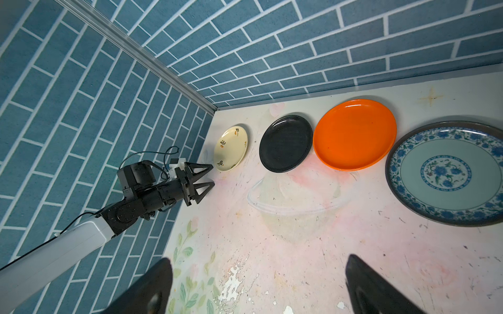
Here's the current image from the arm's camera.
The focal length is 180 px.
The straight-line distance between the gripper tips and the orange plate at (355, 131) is 365 millimeters.
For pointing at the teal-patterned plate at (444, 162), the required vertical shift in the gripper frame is down.
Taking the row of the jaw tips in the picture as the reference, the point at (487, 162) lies above it.
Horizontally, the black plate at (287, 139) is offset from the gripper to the right.
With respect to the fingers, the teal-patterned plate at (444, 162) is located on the right.
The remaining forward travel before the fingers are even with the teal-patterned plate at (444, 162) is 184 millimeters.
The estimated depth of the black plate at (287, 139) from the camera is 462 millimeters.
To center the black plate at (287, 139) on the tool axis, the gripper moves 88 millimeters to the right and 66 millimeters down.
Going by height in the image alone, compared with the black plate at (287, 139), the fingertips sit lower.
